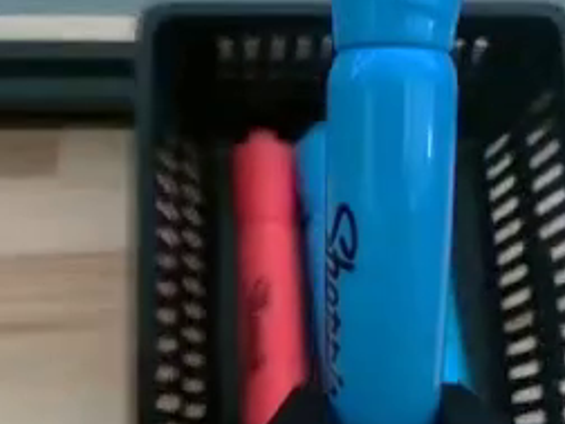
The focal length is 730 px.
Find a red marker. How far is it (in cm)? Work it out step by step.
Position in the image: (265, 272)
Edges: (238, 288), (300, 286)
Apparent size = sqrt((300 - 238)^2 + (288 - 286)^2) = 62 px
Actual size: about 1.9 cm
Depth = focal length * actual size / apparent size = 730 * 1.9 / 62 = 22.4 cm
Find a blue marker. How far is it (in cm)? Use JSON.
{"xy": [386, 225], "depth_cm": 9.0}
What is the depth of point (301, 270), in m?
0.214
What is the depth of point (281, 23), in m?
0.188
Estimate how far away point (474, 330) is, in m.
0.225
